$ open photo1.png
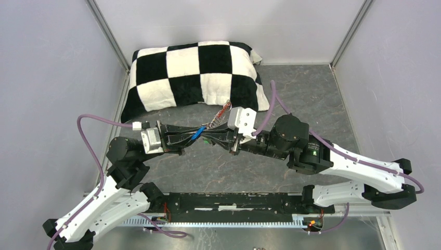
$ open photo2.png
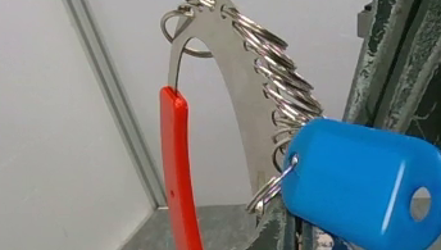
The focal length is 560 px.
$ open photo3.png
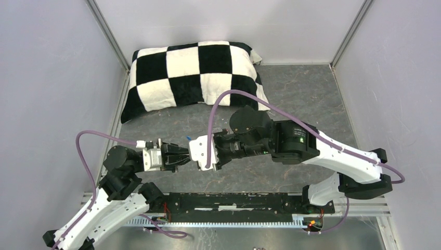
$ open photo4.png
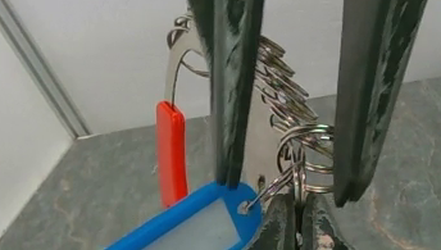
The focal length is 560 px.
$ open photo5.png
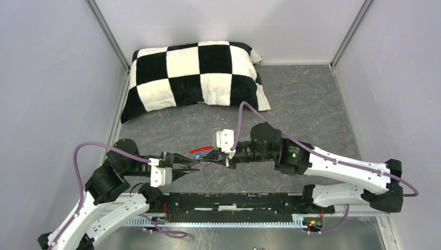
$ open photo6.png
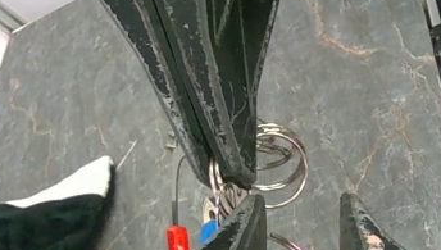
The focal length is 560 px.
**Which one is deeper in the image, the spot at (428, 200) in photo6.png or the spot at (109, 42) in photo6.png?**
the spot at (109, 42) in photo6.png

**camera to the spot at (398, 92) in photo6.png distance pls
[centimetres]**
about 51 cm

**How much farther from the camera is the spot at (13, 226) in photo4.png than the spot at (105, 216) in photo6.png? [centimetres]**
26 cm

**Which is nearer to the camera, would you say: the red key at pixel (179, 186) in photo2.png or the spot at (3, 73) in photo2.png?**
the red key at pixel (179, 186) in photo2.png

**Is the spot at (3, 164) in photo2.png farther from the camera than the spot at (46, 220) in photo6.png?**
yes

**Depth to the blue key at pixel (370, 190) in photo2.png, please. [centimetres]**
about 11 cm

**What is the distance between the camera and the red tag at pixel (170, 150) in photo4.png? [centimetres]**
about 22 cm

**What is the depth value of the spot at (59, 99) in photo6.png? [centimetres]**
about 85 cm

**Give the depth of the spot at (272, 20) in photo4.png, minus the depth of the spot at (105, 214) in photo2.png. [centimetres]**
-16 cm

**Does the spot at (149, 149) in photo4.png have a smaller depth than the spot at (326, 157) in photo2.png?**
no

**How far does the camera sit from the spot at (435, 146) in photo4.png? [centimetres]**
about 68 cm

